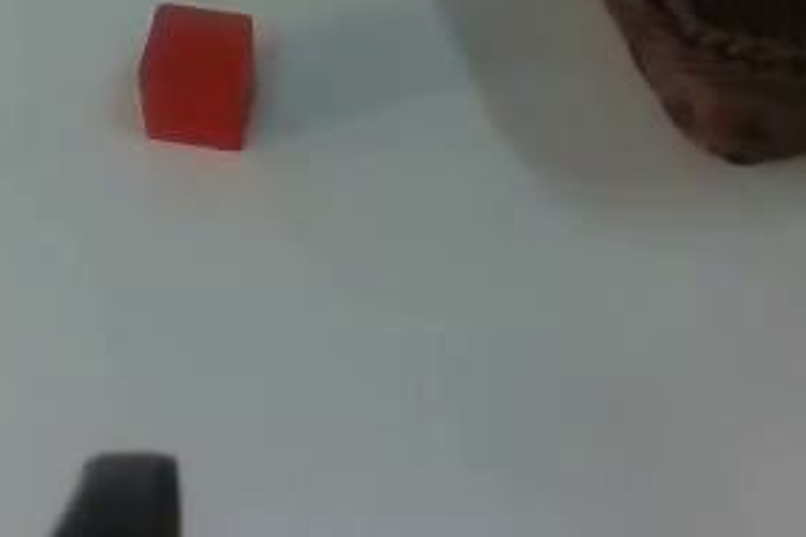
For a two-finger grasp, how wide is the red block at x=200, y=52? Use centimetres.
3.1

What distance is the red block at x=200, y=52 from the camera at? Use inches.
18.9

